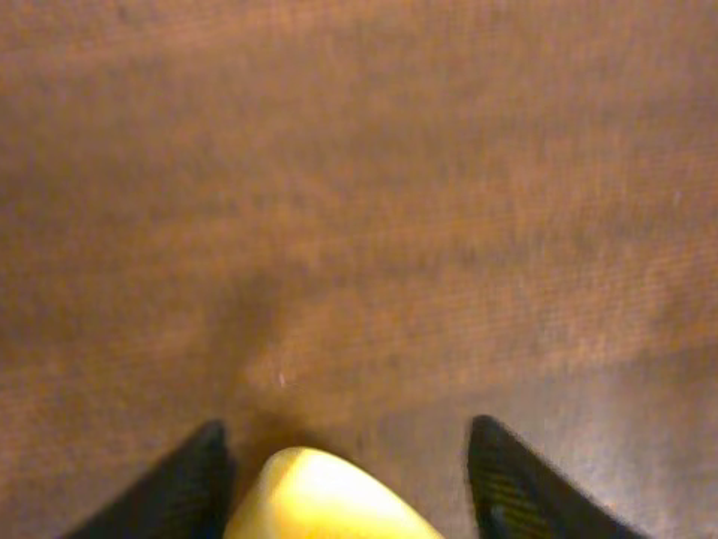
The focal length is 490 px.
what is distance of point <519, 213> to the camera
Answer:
It's about 6 inches away.
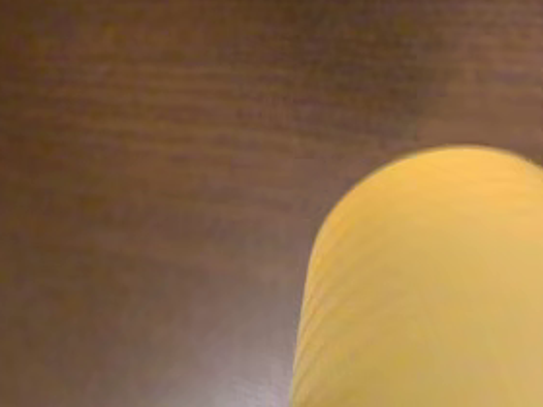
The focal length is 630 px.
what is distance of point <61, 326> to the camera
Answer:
It's about 12 inches away.
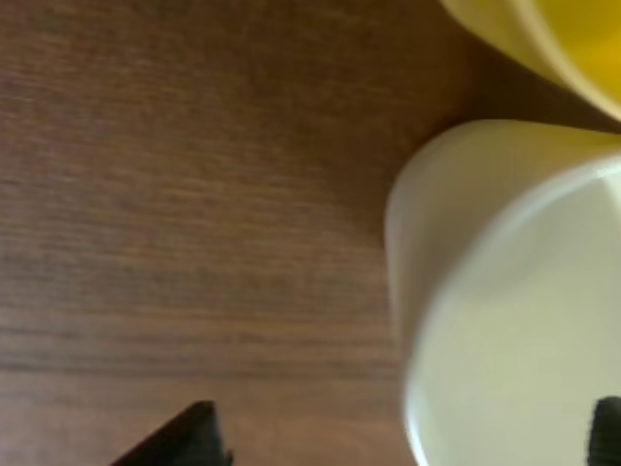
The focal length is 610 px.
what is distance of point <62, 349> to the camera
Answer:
It's about 7 inches away.
